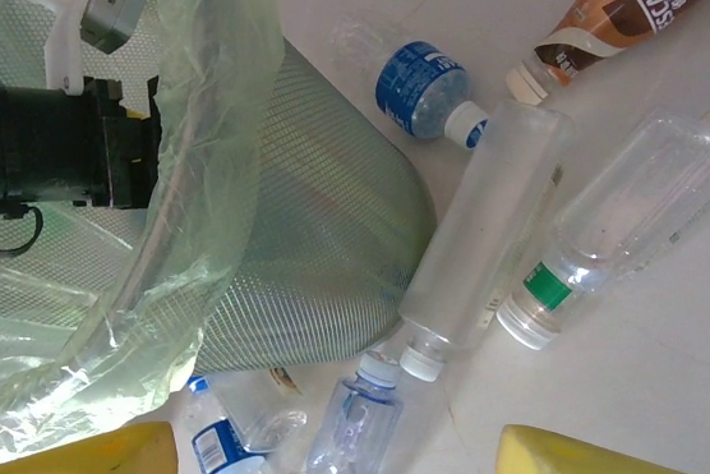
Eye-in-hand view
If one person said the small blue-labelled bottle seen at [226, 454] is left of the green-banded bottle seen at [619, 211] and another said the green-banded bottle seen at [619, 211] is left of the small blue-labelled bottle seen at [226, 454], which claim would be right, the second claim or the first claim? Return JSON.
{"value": "the first claim"}
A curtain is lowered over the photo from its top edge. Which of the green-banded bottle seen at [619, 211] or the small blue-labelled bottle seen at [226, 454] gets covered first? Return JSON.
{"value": "the green-banded bottle"}
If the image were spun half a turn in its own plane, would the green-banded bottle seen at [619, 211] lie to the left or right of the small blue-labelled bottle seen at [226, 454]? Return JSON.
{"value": "left"}
